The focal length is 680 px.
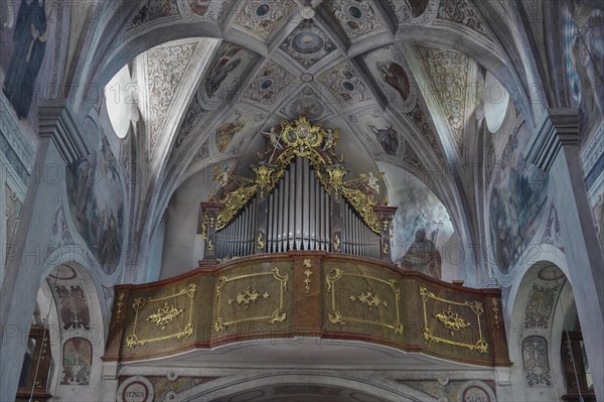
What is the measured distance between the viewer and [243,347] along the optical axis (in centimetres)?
1175

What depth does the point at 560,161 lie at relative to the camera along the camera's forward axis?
9.83 metres

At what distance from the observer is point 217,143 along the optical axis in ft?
54.5

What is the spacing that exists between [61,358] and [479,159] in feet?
30.0

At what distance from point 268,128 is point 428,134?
14.0 ft

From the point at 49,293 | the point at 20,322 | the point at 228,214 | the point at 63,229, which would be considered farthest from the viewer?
the point at 228,214

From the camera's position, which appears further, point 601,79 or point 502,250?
point 502,250

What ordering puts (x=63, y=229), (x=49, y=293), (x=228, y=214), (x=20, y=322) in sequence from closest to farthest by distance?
1. (x=20, y=322)
2. (x=63, y=229)
3. (x=49, y=293)
4. (x=228, y=214)

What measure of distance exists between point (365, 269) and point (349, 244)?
2711mm

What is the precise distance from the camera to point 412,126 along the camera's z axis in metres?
15.6

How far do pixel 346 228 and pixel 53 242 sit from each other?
6728 millimetres

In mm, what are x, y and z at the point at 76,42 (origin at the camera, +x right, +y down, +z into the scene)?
(-3443, -2408, 10406)

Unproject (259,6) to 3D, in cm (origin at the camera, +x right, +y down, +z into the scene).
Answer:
(-88, -399, 1403)

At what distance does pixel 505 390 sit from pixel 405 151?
623 cm

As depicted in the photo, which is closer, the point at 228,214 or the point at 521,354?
the point at 521,354

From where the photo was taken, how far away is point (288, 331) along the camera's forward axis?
11297 mm

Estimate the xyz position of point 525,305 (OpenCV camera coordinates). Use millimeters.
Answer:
(4071, 1903, 12414)

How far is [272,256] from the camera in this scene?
11961 mm

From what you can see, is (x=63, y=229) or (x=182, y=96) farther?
(x=182, y=96)

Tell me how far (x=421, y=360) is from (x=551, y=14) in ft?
20.5

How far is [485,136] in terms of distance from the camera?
14086 millimetres

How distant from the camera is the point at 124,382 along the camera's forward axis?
40.8ft

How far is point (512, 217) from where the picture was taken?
1252 centimetres
